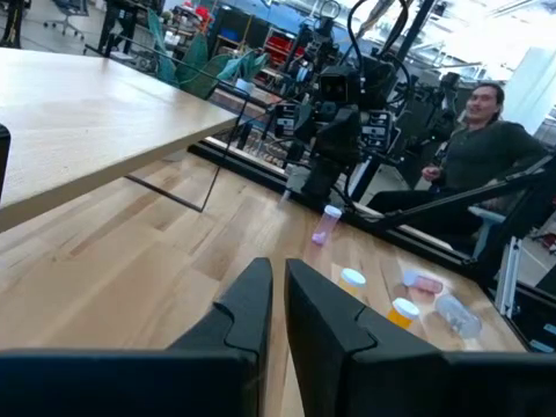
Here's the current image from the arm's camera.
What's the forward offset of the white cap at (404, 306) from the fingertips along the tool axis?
239 mm
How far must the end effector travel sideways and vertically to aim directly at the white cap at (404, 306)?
153 mm to the right, 172 mm down
